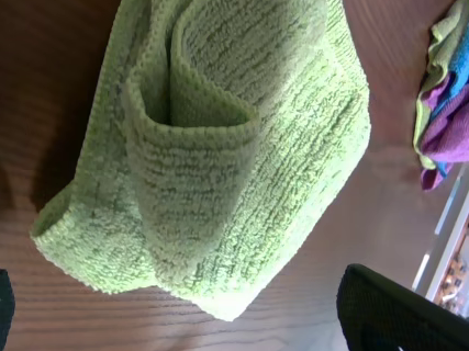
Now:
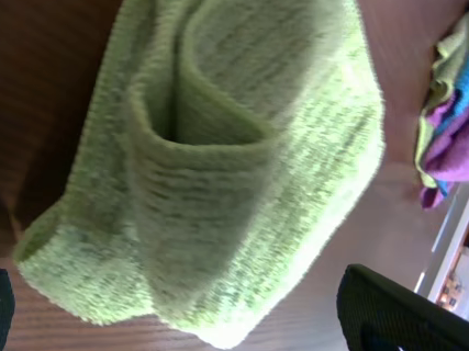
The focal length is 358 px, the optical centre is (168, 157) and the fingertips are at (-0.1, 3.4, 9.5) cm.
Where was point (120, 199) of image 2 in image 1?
[123, 180]
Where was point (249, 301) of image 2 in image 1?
[245, 272]
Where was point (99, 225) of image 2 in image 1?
[105, 203]
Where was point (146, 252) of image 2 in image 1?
[147, 225]
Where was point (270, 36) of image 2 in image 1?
[256, 28]
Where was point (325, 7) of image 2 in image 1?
out of view
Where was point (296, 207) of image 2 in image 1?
[287, 186]
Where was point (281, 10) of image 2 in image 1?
[265, 4]
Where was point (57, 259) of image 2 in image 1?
[69, 233]
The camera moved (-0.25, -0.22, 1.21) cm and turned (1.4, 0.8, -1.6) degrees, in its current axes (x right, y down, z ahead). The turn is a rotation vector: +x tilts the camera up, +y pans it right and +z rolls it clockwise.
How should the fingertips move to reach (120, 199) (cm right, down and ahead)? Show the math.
Match in image 1: (123, 180)
Lens distortion: small
With the camera's turn undone = (123, 180) rotated by (-1.4, -0.8, 1.6) degrees = (117, 188)
Parallax in y = 188 - 199 = -11 px
Pixels from centre = 188 - 157 = 31 px
Depth = (focal length * move down - pixels from centre * move ahead) / parallax = (358 * (-0.22) - 31 * 1.21) / (-11) = (-78.76 - 37.51) / (-11) = -116.27 / (-11) = 10.6 cm
Right of the camera = (x - centre x) * depth / focal length = (120 - 168) * 10.6 / 358 = -1.4 cm
Down from the camera = (y - centre y) * depth / focal length = (199 - 157) * 10.6 / 358 = 1.2 cm
From the fingertips = (right, down, depth) - fingertips = (-1.4, 1.2, 10.6) - (-0.1, 3.4, 9.5) = (-1.3, -2.2, 1.1) cm
If I closed now, would that point be between the fingertips? no
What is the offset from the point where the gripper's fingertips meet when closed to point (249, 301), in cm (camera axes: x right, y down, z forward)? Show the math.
Match in image 1: (245, 272)
Lens distortion: small
With the camera's turn undone = (245, 272) rotated by (-1.4, -0.8, 1.6) degrees = (237, 283)
Parallax in y = 283 - 301 = -18 px
Pixels from centre = 283 - 157 = 126 px
Depth = (focal length * move down - pixels from centre * move ahead) / parallax = (358 * (-0.22) - 126 * 1.21) / (-18) = (-78.76 - 152.46) / (-18) = -231.22 / (-18) = 12.8 cm
Right of the camera = (x - centre x) * depth / focal length = (249 - 168) * 12.8 / 358 = 2.9 cm
Down from the camera = (y - centre y) * depth / focal length = (301 - 157) * 12.8 / 358 = 5.1 cm
From the fingertips = (right, down, depth) - fingertips = (2.9, 5.1, 12.8) - (-0.1, 3.4, 9.5) = (3.0, 1.7, 3.3) cm
If I closed now, would that point be between the fingertips? no
